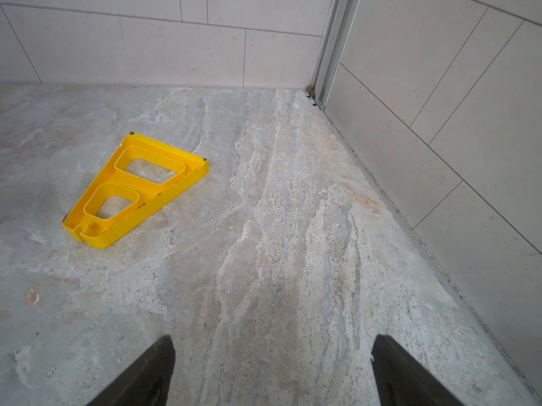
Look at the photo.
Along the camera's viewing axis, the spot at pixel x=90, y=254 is 19.1cm out.
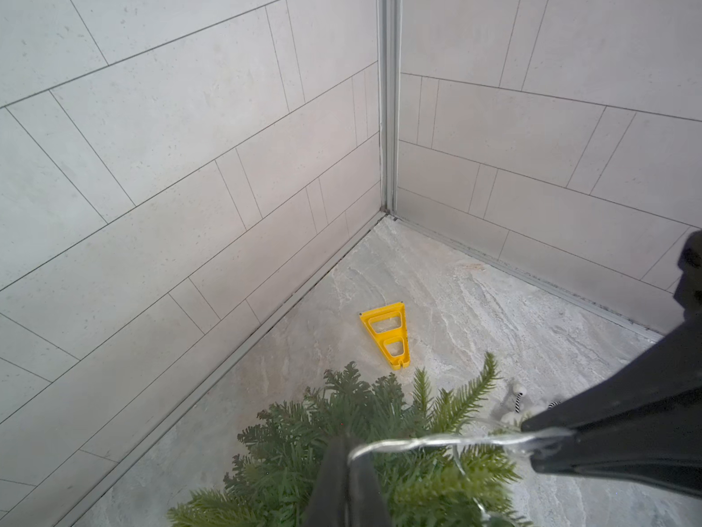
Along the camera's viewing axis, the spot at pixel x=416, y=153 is 72.4cm out.
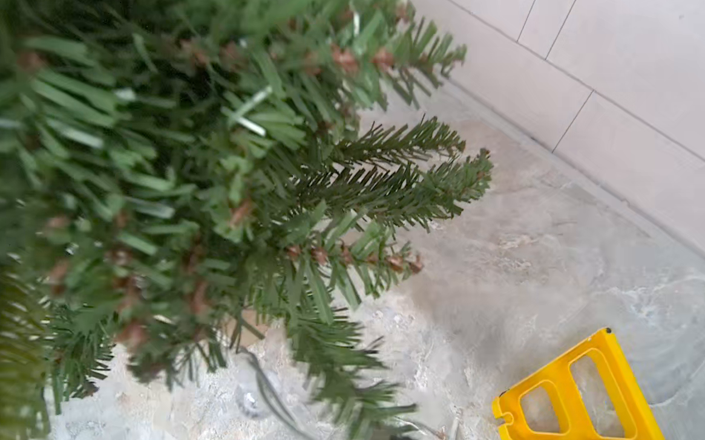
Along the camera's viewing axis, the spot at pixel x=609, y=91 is 40.6cm out.
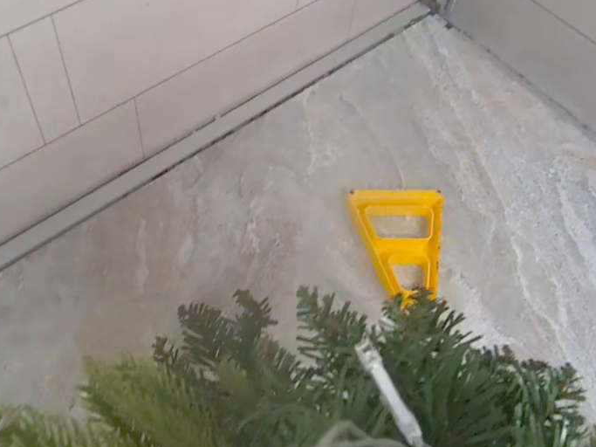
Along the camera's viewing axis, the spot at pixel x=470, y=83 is 70.4cm out.
